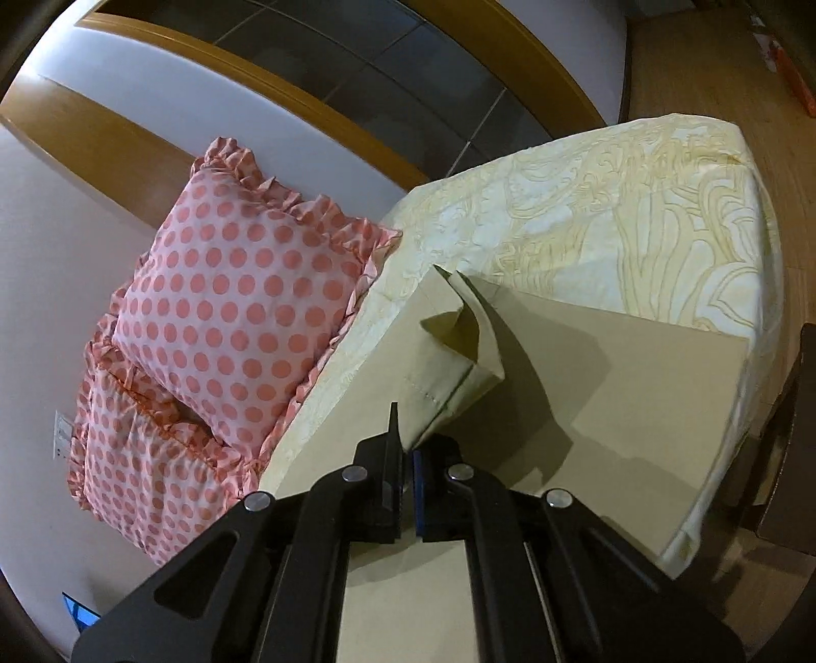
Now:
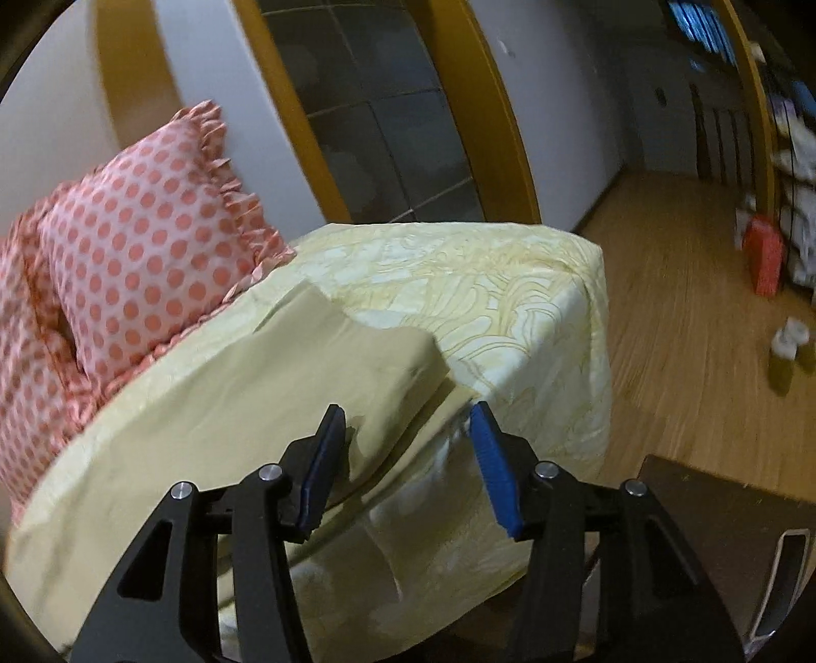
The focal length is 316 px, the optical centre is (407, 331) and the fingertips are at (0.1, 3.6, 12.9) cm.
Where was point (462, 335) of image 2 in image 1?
[694, 272]
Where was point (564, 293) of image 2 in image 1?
[748, 191]
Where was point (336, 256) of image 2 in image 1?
[456, 217]
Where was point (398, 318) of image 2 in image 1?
[612, 269]
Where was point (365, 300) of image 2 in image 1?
[544, 258]
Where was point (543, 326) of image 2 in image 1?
[756, 237]
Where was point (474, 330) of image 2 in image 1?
[701, 262]
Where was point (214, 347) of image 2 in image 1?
[362, 365]
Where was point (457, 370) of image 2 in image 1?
[715, 318]
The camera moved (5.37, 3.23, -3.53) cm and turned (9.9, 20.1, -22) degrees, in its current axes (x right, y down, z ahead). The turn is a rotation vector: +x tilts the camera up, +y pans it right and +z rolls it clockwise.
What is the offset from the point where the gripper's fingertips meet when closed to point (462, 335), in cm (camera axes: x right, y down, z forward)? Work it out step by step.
In image 1: (694, 272)
Lens distortion: too large to triangulate
Depth ~ 16.1 cm
Right of the camera = (x - centre x) * depth / focal length = (462 - 407) * 16.1 / 316 = 2.8 cm
Down from the camera = (y - centre y) * depth / focal length = (335 - 331) * 16.1 / 316 = 0.2 cm
Offset = (right, down, depth) - fingertips = (2.8, 0.2, 16.1) - (0.1, 3.6, 12.9) = (2.7, -3.4, 3.2) cm
Would the fingertips close on that exact spot? no
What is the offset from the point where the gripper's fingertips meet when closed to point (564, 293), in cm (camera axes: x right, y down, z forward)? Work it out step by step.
In image 1: (748, 191)
Lens distortion: noticeable, but triangulation still works here
Without the rotation = (748, 191) rotated by (-9.9, -20.1, 22) degrees = (575, 359)
Disparity in y = 359 - 293 = 66 px
Pixels from centre = 359 - 331 = 28 px
Depth = (focal length * move down - pixels from centre * move ahead) / disparity = (316 * 3.23 - 28 * (-3.53)) / 66 = (1020.68 - (-98.84)) / 66 = 1119.52 / 66 = 17.0 cm
Right of the camera ~ 9.3 cm
Down from the camera ~ -2.3 cm
Offset = (right, down, depth) - fingertips = (9.3, -2.3, 17.0) - (0.1, 3.6, 12.9) = (9.2, -5.9, 4.1) cm
Would the fingertips close on that exact spot? no
